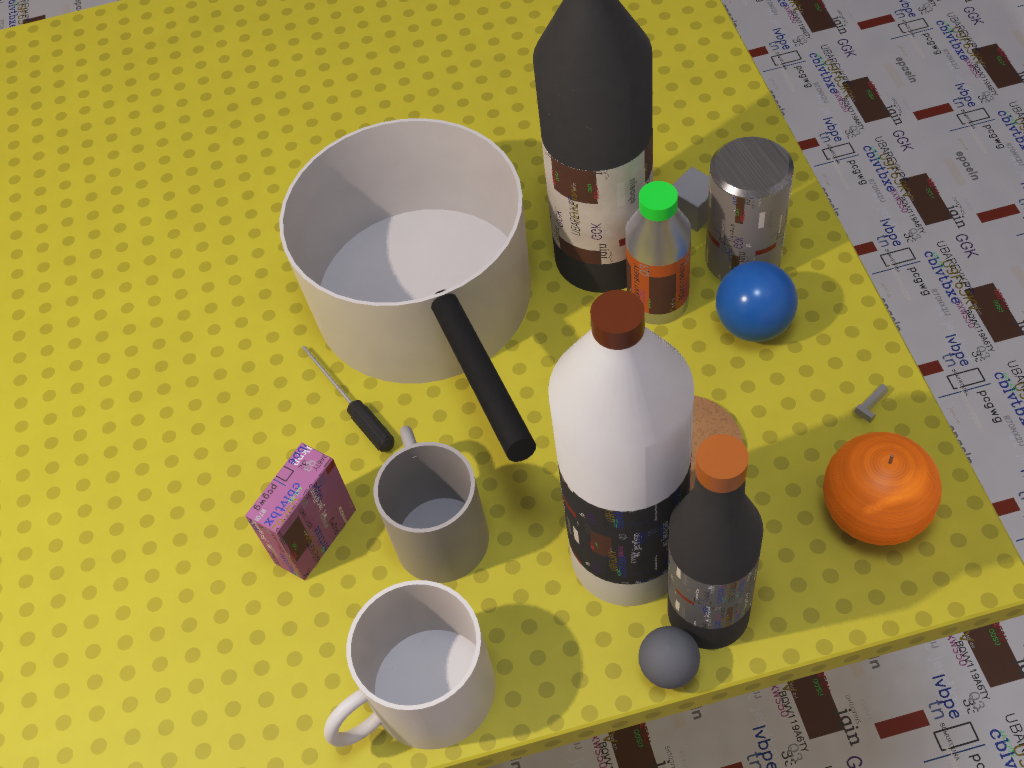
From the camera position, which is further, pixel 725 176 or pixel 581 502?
pixel 725 176

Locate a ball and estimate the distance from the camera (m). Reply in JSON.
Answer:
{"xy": [669, 657], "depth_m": 0.842}

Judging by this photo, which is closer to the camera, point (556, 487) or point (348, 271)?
point (556, 487)

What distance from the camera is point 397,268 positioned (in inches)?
43.42

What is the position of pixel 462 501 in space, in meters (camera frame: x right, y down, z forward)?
(-0.039, 0.093, 0.966)

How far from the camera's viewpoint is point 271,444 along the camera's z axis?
101.9cm

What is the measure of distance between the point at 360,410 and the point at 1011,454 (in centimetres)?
115.7

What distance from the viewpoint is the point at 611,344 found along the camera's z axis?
676 mm

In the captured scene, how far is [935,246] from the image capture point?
6.570 ft

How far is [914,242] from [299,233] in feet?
4.229

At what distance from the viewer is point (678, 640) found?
33.38 inches

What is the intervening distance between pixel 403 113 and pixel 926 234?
1.128 m

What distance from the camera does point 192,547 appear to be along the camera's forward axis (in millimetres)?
973

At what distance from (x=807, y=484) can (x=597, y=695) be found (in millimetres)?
234

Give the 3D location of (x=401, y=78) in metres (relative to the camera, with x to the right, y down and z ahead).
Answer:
(-0.112, -0.311, 1.243)

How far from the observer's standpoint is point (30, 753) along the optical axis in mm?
894

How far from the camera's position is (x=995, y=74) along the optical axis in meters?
2.197

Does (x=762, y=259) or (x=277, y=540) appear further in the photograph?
(x=762, y=259)
